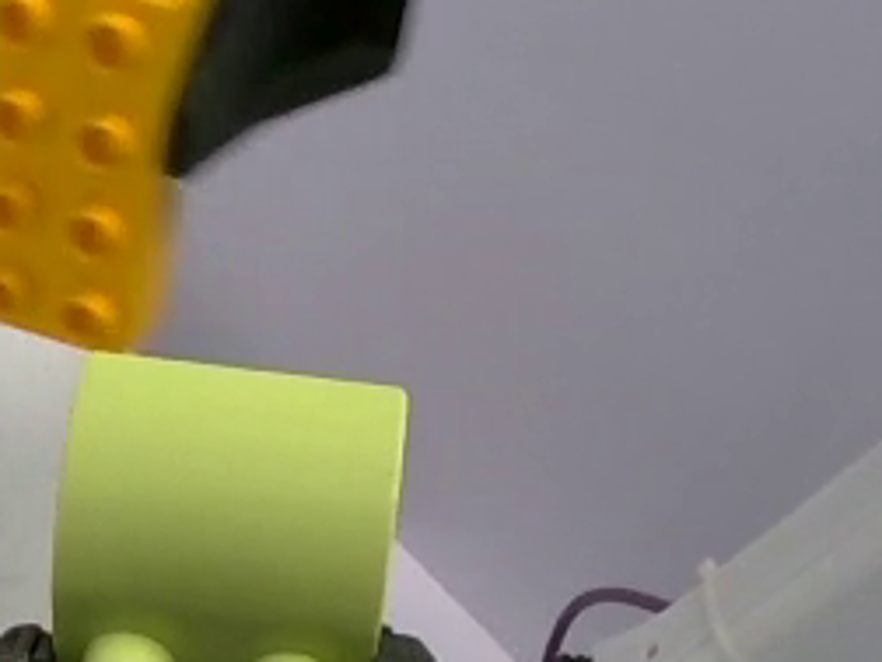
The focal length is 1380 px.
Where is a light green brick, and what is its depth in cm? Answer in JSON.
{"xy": [225, 495], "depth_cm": 12.8}
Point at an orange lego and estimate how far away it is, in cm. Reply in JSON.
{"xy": [92, 33], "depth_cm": 21.4}
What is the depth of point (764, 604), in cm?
46.2
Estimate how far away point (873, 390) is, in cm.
73.0
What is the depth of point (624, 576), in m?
0.809
